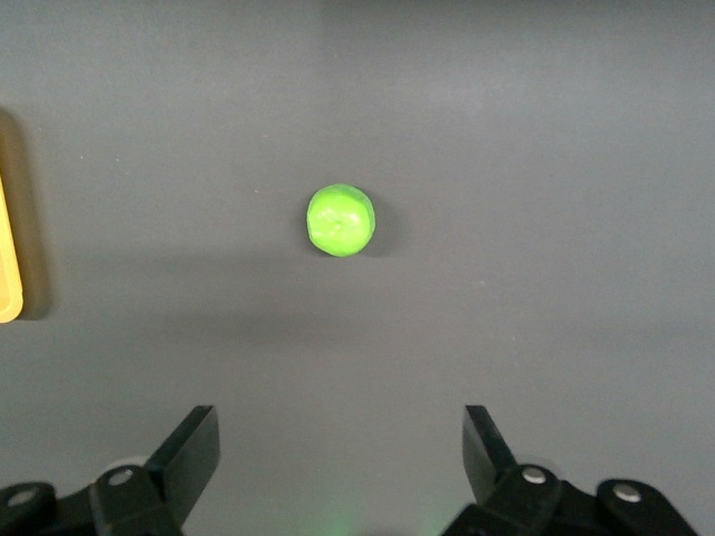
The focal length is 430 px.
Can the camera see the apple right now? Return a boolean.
True
